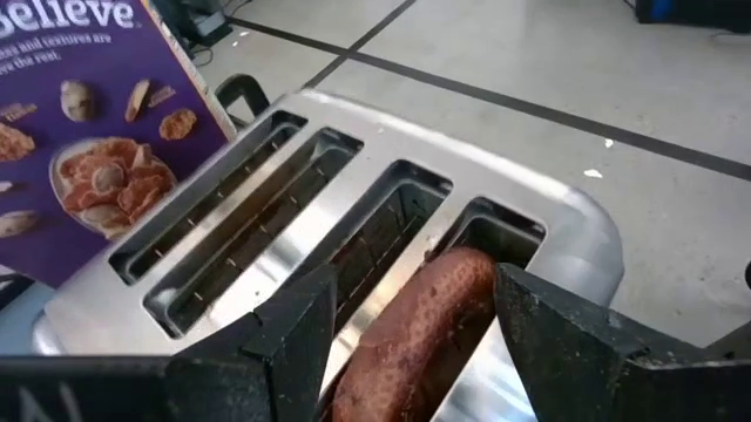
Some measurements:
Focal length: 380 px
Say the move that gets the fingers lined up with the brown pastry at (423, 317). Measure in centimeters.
1 to the right / 3 down
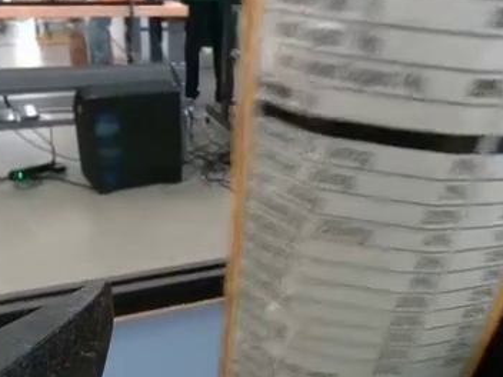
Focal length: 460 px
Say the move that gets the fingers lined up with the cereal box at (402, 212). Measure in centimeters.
1 to the right / 4 up
